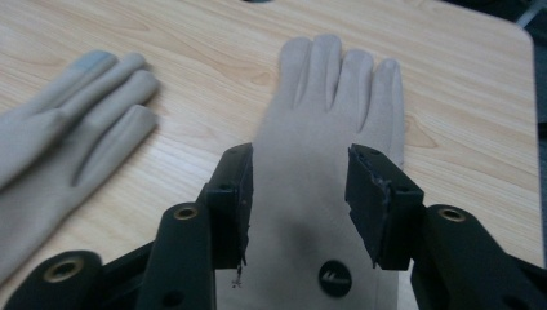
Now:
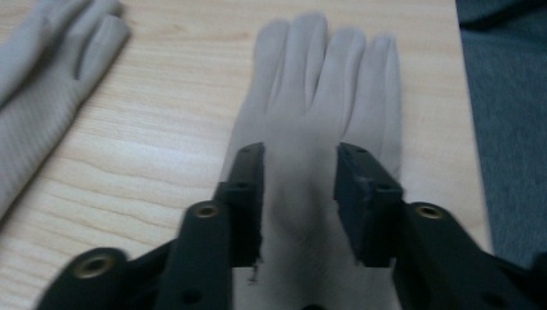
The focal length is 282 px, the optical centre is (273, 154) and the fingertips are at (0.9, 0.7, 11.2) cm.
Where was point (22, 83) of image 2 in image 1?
[16, 178]
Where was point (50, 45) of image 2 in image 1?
[60, 135]
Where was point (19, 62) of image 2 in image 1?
[16, 158]
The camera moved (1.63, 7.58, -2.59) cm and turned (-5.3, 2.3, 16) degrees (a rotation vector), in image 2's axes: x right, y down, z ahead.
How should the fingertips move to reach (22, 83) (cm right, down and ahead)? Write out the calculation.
In image 1: (16, 178)
Lens distortion: small
Without the rotation = (16, 178) rotated by (5.3, -2.3, -16) degrees = (12, 226)
Parallax in y = 226 − 83 = 143 px
Pixels from centre = 226 − 154 = 72 px
Depth = (focal length × move down − pixels from centre × move ahead) / parallax = (282 × 7.58 − 72 × (-2.59)) / 143 = (2137.56 − (-186.48)) / 143 = 2324.04 / 143 = 16.3 cm
Right of the camera ≈ -14.7 cm
Down from the camera ≈ -4.2 cm
From the fingertips = (right, down, depth) − fingertips = (-14.7, -4.2, 16.3) − (0.9, 0.7, 11.2) = (-15.6, -4.9, 5.1) cm
Between the fingers? no
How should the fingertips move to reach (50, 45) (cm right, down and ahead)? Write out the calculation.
In image 1: (60, 135)
Lens distortion: small
Without the rotation = (60, 135) rotated by (5.3, -2.3, -16) degrees = (41, 171)
Parallax in y = 171 − 45 = 126 px
Pixels from centre = 171 − 154 = 17 px
Depth = (focal length × move down − pixels from centre × move ahead) / parallax = (282 × 7.58 − 17 × (-2.59)) / 126 = (2137.56 − (-44.03)) / 126 = 2181.59 / 126 = 17.3 cm
Right of the camera ≈ -13.8 cm
Down from the camera ≈ -6.8 cm
From the fingertips = (right, down, depth) − fingertips = (-13.8, -6.8, 17.3) − (0.9, 0.7, 11.2) = (-14.7, -7.5, 6.1) cm
Between the fingers? no
